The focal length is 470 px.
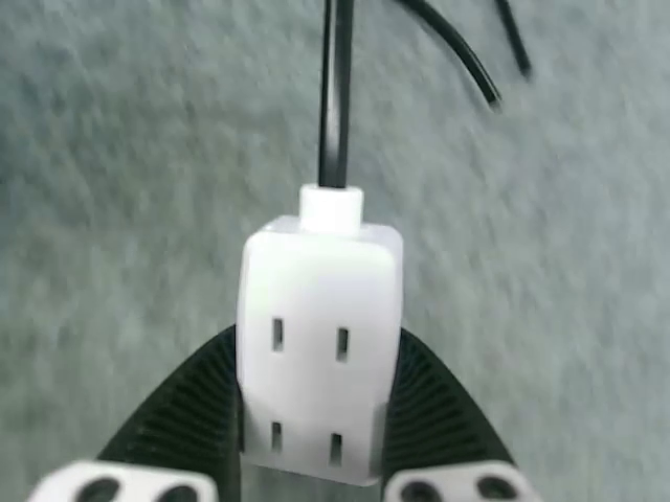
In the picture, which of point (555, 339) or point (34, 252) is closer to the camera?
point (34, 252)

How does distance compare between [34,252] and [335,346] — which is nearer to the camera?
[335,346]

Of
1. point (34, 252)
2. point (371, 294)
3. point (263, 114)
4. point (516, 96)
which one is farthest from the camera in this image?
point (516, 96)

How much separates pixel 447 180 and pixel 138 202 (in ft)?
0.367

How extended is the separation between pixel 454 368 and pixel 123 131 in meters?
0.149

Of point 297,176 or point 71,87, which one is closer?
point 71,87

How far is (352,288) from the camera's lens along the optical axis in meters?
0.099

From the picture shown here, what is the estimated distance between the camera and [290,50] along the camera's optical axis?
0.526 feet

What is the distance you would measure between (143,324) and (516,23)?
7.19 inches

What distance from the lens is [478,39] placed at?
0.188 m

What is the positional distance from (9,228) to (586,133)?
223mm

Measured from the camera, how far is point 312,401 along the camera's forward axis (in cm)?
10.5

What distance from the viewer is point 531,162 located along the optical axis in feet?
0.659

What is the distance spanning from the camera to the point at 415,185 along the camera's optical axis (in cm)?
18.0

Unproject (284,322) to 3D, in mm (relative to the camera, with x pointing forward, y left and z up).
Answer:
(102, 13, -15)

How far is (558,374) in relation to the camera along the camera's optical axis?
21.7 centimetres

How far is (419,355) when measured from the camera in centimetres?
11.2

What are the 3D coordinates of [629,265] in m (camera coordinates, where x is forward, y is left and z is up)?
(0.230, -0.138, -0.007)

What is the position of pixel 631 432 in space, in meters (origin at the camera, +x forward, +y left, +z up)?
(0.240, -0.145, -0.092)

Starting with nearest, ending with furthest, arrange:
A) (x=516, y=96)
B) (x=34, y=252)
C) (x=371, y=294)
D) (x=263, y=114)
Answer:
(x=371, y=294), (x=34, y=252), (x=263, y=114), (x=516, y=96)

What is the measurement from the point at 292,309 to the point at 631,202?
0.649ft

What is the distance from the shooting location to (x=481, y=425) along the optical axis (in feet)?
0.291

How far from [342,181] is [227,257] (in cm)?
6.5
